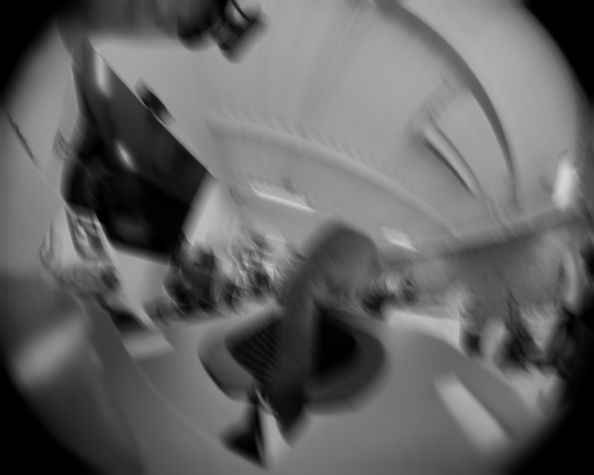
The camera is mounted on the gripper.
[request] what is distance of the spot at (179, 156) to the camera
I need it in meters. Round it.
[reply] 0.7
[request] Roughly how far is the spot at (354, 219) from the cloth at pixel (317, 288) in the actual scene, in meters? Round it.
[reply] 3.7
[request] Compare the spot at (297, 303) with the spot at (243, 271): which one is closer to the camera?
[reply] spot at (297, 303)
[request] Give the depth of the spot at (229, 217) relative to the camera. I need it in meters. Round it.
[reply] 3.8
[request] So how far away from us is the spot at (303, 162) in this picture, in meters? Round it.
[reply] 2.2
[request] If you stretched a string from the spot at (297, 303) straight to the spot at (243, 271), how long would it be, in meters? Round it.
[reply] 2.8
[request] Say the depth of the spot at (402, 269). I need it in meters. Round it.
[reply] 3.7
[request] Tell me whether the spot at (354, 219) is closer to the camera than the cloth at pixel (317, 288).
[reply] No
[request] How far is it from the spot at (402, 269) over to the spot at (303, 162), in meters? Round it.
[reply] 4.2
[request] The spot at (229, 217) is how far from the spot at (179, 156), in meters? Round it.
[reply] 3.4
